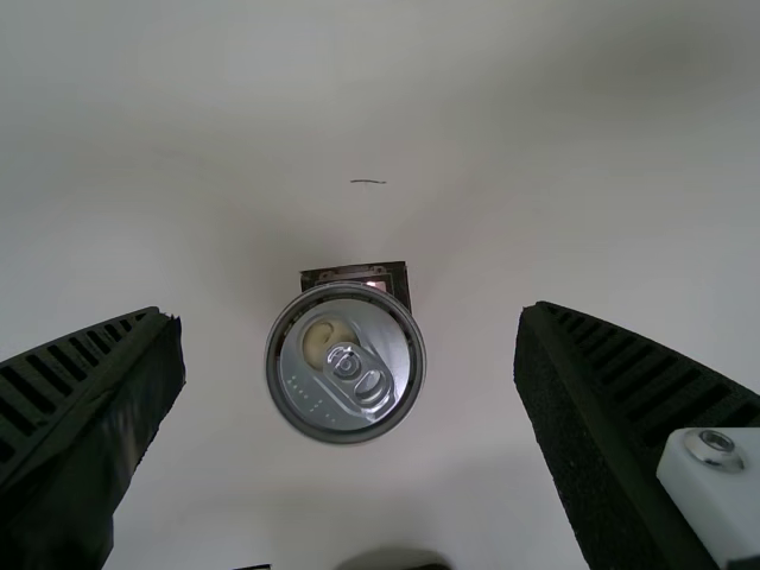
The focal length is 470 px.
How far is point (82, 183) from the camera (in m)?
0.303
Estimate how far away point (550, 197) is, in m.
0.319
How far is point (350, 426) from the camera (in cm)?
15.5
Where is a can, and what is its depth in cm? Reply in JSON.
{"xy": [344, 359], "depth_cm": 15.5}
